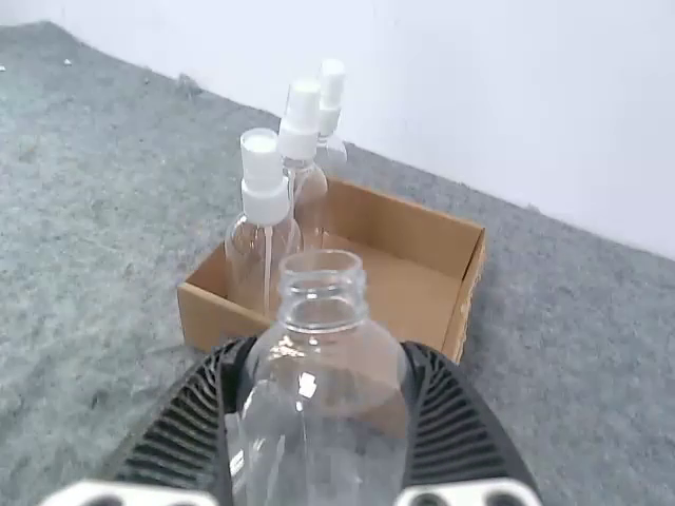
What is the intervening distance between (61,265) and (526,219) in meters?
0.368

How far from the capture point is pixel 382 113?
0.494 m

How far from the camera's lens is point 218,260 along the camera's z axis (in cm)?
29.7

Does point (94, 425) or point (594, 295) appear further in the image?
point (594, 295)

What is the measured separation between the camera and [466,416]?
92 millimetres

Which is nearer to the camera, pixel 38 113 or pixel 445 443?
pixel 445 443

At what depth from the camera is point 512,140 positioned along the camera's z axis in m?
0.454

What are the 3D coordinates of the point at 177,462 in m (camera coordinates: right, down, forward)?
(-0.027, 0.037, 0.084)

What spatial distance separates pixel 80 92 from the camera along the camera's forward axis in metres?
0.515

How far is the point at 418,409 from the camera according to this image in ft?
0.318

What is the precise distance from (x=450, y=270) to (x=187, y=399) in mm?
283

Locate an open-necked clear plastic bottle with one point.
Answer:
(322,299)

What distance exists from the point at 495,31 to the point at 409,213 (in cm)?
19.0

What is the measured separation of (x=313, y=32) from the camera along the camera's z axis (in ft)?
1.557

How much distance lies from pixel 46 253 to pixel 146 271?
0.245ft

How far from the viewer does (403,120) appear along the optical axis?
19.25 inches

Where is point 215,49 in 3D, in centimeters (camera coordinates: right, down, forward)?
(-13.0, -22.2, 53.0)

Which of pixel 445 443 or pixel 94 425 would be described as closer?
pixel 445 443
